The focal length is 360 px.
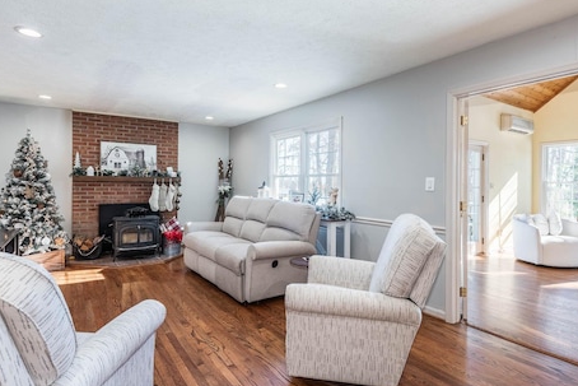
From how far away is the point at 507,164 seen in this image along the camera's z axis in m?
6.52

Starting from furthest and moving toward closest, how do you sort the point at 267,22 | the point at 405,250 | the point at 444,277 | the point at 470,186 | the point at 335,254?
the point at 470,186
the point at 335,254
the point at 444,277
the point at 267,22
the point at 405,250

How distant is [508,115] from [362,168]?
408cm

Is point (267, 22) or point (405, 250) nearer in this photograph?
point (405, 250)

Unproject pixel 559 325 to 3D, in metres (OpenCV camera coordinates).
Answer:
(2.31, 1.13, 3.04)

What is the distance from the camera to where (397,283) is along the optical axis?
6.36 ft

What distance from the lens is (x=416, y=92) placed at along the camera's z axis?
3.42m

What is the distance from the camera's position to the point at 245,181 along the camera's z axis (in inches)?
255

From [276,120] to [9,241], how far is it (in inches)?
149

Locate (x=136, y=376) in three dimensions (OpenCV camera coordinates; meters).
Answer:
(-0.67, 0.80, 1.56)

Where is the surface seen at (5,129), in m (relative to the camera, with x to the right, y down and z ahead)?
(-4.05, -0.91, 5.08)

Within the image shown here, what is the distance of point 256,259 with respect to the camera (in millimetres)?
3402

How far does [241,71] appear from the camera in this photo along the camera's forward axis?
11.8ft

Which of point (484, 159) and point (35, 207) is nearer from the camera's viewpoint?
point (35, 207)

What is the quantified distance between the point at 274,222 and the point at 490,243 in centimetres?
434

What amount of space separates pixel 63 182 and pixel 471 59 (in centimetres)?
570

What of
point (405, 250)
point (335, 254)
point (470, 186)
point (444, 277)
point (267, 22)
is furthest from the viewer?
point (470, 186)

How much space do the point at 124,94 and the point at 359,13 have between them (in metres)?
3.38

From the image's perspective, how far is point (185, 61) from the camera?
10.8 ft

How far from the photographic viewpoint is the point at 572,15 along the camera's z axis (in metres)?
2.37

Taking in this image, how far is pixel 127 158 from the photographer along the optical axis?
233 inches

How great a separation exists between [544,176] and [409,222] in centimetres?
631

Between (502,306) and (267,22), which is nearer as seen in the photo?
(267,22)
